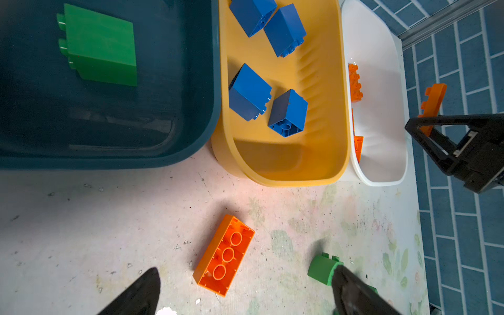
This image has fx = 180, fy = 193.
(1) If the arm reached for the image centre instead of the white container at pixel (368, 41), which way would it be off from the white container at pixel (368, 41), left or right?
Solution: Left
(2) Which direction, left or right, would you tug the white container at pixel (368, 41) to get it farther from the middle of the image?
Solution: Right
